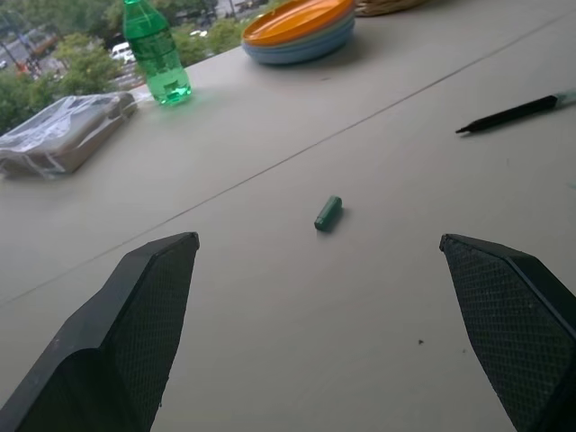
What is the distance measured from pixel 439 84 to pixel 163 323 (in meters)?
0.412

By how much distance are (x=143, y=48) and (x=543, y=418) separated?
567 mm

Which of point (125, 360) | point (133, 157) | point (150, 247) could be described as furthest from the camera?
point (133, 157)

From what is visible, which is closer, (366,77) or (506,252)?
(506,252)

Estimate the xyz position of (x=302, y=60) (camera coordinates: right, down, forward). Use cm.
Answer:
(2.2, -22.3, 50.0)

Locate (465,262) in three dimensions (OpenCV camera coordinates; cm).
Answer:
(4.6, 1.2, 9.1)

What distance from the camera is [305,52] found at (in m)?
0.482

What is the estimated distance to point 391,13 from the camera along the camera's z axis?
0.584 meters

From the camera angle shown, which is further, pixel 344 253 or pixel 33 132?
pixel 33 132

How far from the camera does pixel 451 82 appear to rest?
390 mm

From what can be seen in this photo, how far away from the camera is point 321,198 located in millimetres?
295

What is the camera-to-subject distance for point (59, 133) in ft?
1.453

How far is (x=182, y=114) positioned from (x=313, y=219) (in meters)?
0.314

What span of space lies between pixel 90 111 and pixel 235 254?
1.157 feet

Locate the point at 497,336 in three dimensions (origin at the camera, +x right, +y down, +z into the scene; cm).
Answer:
(4.6, 2.6, 7.7)

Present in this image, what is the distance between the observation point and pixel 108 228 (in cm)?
32.8

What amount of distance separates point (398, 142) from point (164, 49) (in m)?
0.357

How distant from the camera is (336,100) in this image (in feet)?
1.353

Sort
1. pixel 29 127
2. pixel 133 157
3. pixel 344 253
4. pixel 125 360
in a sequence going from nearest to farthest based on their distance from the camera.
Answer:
pixel 125 360 → pixel 344 253 → pixel 133 157 → pixel 29 127

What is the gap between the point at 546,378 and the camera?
0.206ft

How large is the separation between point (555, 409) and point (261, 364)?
16.1 cm

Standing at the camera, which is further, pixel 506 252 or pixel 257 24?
pixel 257 24

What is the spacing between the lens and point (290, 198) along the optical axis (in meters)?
0.303
